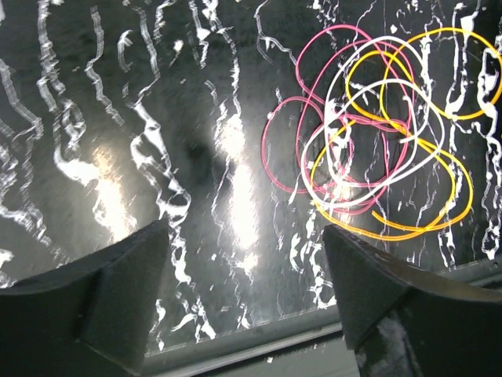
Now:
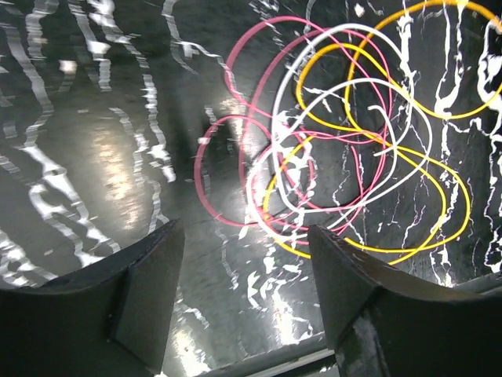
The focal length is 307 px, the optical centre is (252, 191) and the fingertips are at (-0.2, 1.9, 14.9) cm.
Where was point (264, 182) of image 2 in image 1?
[313, 156]
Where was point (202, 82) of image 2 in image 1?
[275, 69]
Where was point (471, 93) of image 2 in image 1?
[473, 102]
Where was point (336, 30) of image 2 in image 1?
[377, 40]
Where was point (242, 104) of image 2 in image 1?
[303, 91]
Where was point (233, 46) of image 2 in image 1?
[301, 45]
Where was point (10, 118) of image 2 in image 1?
[127, 81]
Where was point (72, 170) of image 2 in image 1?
[165, 127]
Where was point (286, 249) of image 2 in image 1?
[325, 216]
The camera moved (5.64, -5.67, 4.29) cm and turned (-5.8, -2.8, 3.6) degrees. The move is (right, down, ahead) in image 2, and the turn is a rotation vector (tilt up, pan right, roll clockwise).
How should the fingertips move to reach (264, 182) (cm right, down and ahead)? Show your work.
Same point in image 1: (313, 156)
Lens distortion: small
Corrected for the turn = (313, 156) rotated by (5.8, 2.8, -3.6) degrees = (327, 119)
Parallax in x = 327 - 264 = 63 px
Pixels from centre = 327 - 252 = 75 px
Depth = (focal length * move right - pixels from centre * move ahead) / parallax = (307 * 5.64 - 75 * 4.29) / 63 = (1731.48 - 321.75) / 63 = 1409.73 / 63 = 22.4 cm
Right of the camera = (x - centre x) * depth / focal length = (264 - 252) * 22.4 / 307 = 0.9 cm
Down from the camera = (y - centre y) * depth / focal length = (182 - 191) * 22.4 / 307 = -0.7 cm
Offset = (right, down, depth) - fingertips = (0.9, -0.7, 22.4) - (-0.2, 1.9, 14.9) = (1.1, -2.6, 7.5) cm
Would closing now pinch that exact spot? no
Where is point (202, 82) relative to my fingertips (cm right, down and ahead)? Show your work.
Same point in image 1: (275, 69)
Lens distortion: small
Corrected for the turn = (275, 69) rotated by (5.8, 2.8, -3.6) degrees = (282, 29)
Parallax in x = 282 - 202 = 80 px
Pixels from centre = 282 - 252 = 30 px
Depth = (focal length * move right - pixels from centre * move ahead) / parallax = (307 * 5.64 - 30 * 4.29) / 80 = (1731.48 - 128.7) / 80 = 1602.78 / 80 = 20.0 cm
Right of the camera = (x - centre x) * depth / focal length = (202 - 252) * 20.0 / 307 = -3.3 cm
Down from the camera = (y - centre y) * depth / focal length = (82 - 191) * 20.0 / 307 = -7.1 cm
Offset = (right, down, depth) - fingertips = (-3.3, -7.1, 20.0) - (-0.2, 1.9, 14.9) = (-3.1, -9.0, 5.1) cm
Would closing now pinch that exact spot? no
